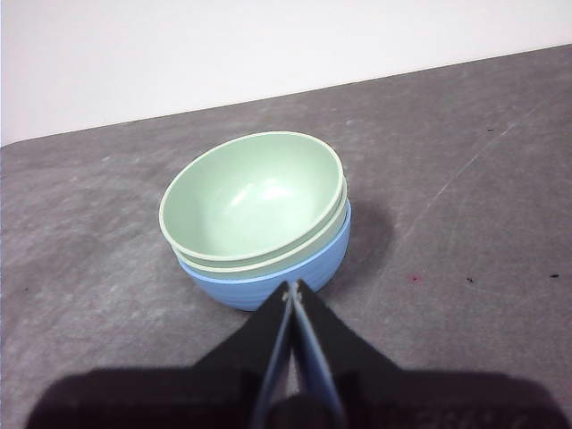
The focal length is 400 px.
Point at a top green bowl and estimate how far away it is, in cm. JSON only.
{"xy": [263, 191], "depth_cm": 37.4}
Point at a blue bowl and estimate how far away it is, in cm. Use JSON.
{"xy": [245, 294], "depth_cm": 26.2}
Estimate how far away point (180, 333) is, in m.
0.31
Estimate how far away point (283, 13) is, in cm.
66.2
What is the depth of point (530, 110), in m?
0.48
